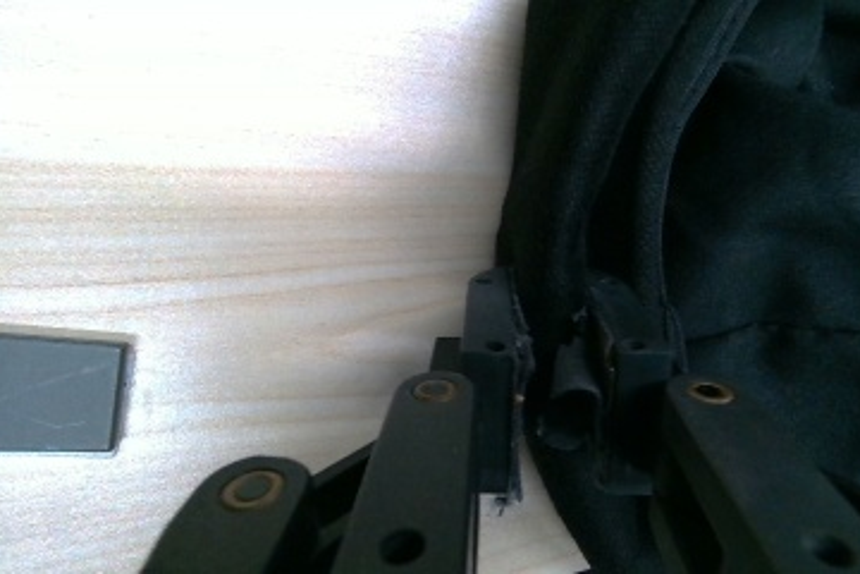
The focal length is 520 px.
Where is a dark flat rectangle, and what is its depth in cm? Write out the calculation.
Pixel: (60, 393)
Edges: (59, 340), (59, 450)
Span in pixels = 450 - 340 = 110 px
True span ~ 2.1 cm
Distance from the camera = focal length * true span / span in pixels = 520 * 2.1 / 110 = 9.9 cm
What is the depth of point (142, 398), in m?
0.101
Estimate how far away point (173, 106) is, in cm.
9.7
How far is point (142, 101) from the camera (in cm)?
9.5
